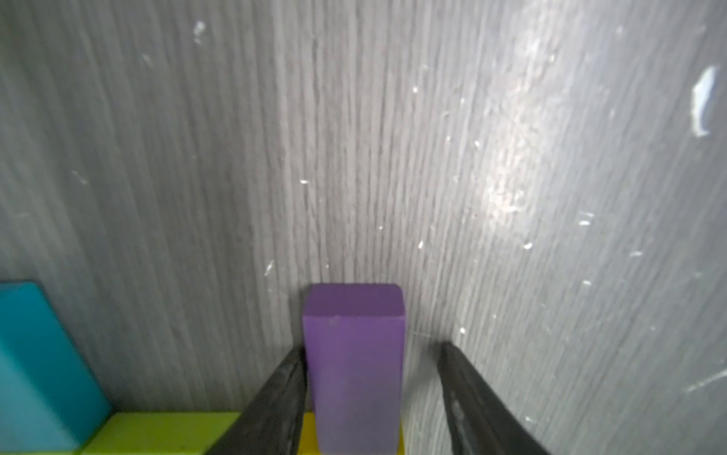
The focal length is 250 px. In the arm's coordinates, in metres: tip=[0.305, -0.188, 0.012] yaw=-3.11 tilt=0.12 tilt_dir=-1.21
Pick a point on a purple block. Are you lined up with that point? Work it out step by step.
Purple block: pixel (354, 366)
Where the gripper would land: (370, 363)
Gap right in the image: about -0.004 m
Gap up in the image: about 0.014 m
Image right, in the arm's axes = (cos(yaw), sin(yaw)) = (cos(-3.11), sin(-3.11)) = (-1.000, -0.032)
Image up, in the arm's axes = (-sin(yaw), cos(yaw)) = (0.032, -1.000)
Move = gap right * image right + gap up * image up = -0.004 * (-1.000, -0.032) + 0.014 * (0.032, -1.000) = (0.004, -0.014) m
New position = tip + move = (0.305, -0.188) + (0.004, -0.014) = (0.309, -0.202) m
Distance to move = sqrt(0.004^2 + (-0.014)^2) = 0.015 m
Lined up (within 0.02 m)? 0.015 < 0.02, so yes
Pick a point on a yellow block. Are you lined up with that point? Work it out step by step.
Yellow block: pixel (309, 433)
Where the gripper would land: (370, 363)
Gap right in the image: about -0.023 m
Gap up in the image: about -0.025 m
Image right, in the arm's axes = (cos(yaw), sin(yaw)) = (cos(-3.11), sin(-3.11)) = (-1.000, -0.032)
Image up, in the arm's axes = (-sin(yaw), cos(yaw)) = (0.032, -1.000)
Move = gap right * image right + gap up * image up = -0.023 * (-1.000, -0.032) + (-0.025) * (0.032, -1.000) = (0.022, 0.026) m
New position = tip + move = (0.305, -0.188) + (0.022, 0.026) = (0.327, -0.162) m
Distance to move = sqrt(0.022^2 + 0.026^2) = 0.034 m
Lined up (within 0.02 m)? 0.034 >= 0.02, so no
